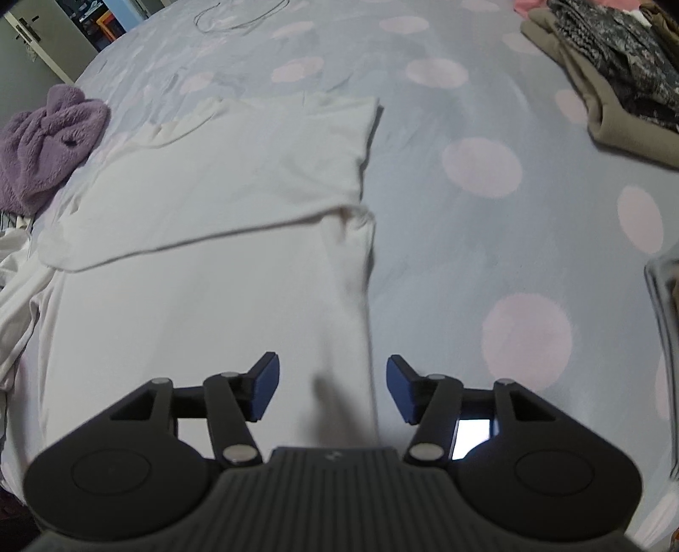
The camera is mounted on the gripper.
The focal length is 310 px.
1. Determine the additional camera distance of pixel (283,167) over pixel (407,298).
Pixel (283,167) sits 2.5 inches further back.
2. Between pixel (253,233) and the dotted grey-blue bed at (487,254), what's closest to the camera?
I'd say the dotted grey-blue bed at (487,254).
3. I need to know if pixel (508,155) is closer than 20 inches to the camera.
yes
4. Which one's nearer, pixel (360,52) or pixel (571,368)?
pixel (571,368)
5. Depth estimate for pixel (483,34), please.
Looks like 12.3 inches.
